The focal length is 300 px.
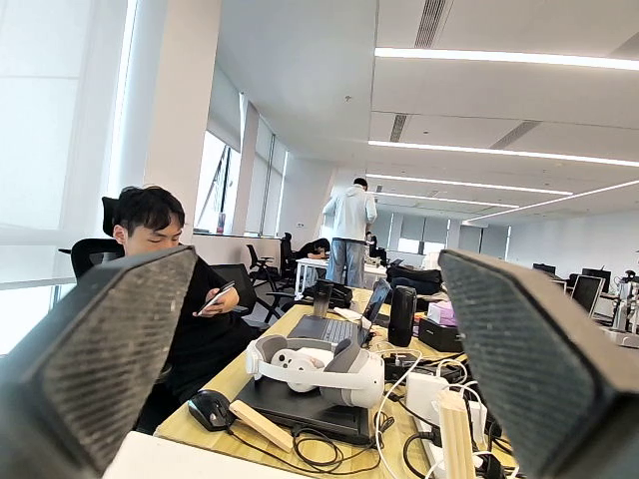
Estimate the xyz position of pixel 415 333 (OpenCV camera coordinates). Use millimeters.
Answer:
(429, 381, 1320)

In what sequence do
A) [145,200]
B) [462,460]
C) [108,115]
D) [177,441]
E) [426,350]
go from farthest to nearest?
[108,115] → [426,350] → [145,200] → [177,441] → [462,460]

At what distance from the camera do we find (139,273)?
68 millimetres

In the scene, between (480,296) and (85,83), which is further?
(85,83)

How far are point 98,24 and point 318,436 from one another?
183.6cm

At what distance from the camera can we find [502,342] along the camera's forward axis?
6.6 centimetres

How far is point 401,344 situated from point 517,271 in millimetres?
1179

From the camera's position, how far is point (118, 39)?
1342 millimetres

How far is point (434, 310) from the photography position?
1.243 m

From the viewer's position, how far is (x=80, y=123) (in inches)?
52.36

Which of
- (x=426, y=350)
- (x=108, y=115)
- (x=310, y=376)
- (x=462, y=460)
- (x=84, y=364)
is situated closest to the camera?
(x=84, y=364)

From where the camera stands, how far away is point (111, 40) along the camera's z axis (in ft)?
4.402

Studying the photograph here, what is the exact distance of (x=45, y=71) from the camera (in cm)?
114.7

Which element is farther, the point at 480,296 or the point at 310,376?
the point at 310,376

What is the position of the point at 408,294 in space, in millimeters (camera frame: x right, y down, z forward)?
(352, 186, 1165)

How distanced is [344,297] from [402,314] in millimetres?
490

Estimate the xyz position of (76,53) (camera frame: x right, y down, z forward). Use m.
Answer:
(-1.012, -0.811, 1.254)

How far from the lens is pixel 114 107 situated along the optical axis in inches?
54.07

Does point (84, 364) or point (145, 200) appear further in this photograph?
point (145, 200)

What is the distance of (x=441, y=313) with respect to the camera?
1215 mm

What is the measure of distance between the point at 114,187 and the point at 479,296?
5.498 ft

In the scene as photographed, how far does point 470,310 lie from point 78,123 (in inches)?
68.77

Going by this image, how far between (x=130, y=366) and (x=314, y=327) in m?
1.156
